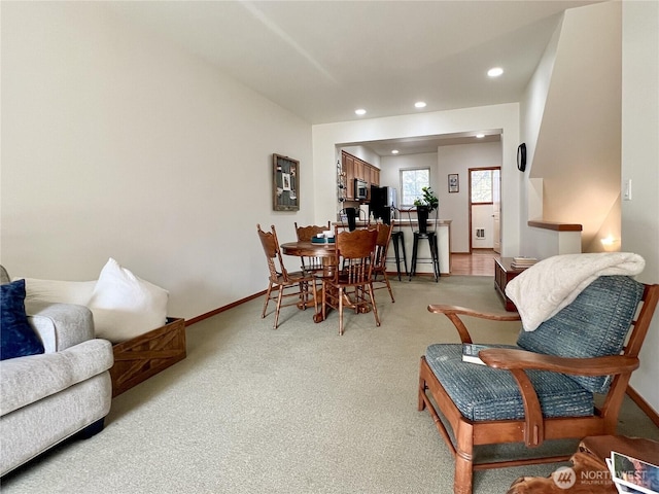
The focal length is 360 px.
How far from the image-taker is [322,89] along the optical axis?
177 inches

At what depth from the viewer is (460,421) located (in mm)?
1253

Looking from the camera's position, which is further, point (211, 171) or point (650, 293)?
point (211, 171)

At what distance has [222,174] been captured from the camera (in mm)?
3998

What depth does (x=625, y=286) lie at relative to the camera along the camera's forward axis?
4.26 feet

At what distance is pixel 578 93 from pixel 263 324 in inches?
143

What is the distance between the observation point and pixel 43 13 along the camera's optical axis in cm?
229

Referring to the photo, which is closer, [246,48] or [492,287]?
[246,48]

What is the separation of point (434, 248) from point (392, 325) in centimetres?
266

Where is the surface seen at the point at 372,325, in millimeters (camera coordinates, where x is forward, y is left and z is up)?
(3367, -395, -729)

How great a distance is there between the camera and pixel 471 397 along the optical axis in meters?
1.26

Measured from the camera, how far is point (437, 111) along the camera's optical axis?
18.1 ft

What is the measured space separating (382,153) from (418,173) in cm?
111

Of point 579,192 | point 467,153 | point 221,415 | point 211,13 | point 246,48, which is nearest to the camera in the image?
point 221,415

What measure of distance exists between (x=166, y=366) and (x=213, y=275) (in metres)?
1.47

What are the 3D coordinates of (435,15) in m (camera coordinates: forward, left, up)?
(2.89, -0.84, 1.83)

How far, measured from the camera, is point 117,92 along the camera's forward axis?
278 centimetres

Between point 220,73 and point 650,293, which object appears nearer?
point 650,293

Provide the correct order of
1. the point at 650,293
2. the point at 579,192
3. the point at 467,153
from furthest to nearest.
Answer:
the point at 467,153, the point at 579,192, the point at 650,293

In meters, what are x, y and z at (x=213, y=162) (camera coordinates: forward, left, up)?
(3.84, 1.22, 0.90)

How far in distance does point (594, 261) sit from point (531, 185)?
12.0ft

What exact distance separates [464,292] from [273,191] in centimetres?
287

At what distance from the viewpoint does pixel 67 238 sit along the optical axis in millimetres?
2422
